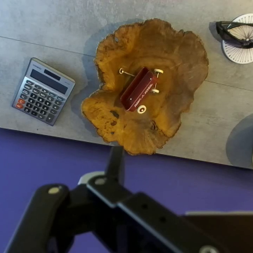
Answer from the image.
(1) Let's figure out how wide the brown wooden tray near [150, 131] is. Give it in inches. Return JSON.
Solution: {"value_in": 9.2}
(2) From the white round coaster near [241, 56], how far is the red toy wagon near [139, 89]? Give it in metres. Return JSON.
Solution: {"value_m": 0.241}
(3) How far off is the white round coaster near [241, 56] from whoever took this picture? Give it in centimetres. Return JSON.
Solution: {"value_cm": 57.4}
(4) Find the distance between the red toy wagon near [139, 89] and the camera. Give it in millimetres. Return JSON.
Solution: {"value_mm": 549}
